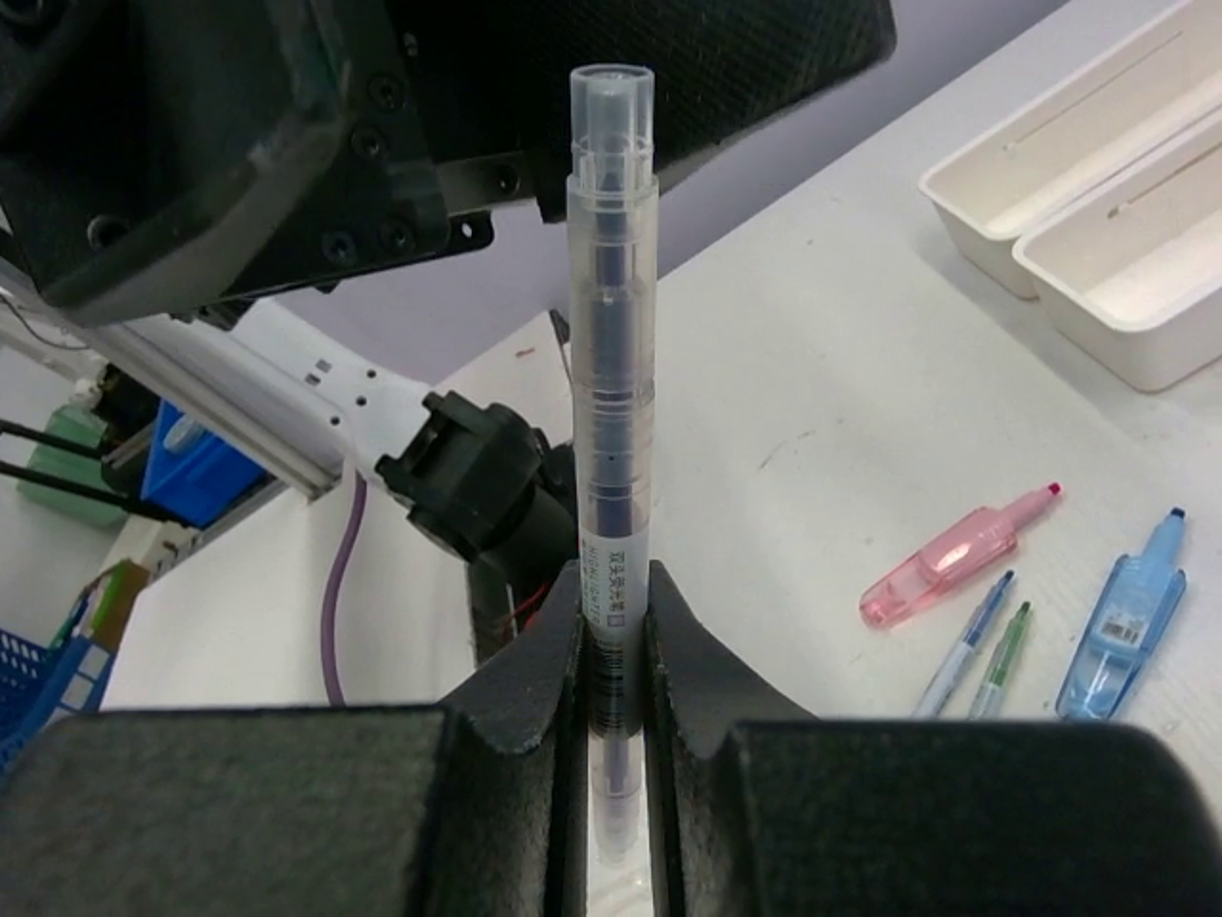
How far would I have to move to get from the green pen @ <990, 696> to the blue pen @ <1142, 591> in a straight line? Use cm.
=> 7.8 centimetres.
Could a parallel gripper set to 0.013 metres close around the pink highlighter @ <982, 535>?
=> No.
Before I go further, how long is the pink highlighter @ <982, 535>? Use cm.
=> 11.6 centimetres.
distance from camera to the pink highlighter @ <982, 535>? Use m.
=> 0.374 metres.
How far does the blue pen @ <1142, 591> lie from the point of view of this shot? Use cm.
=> 32.0 centimetres.
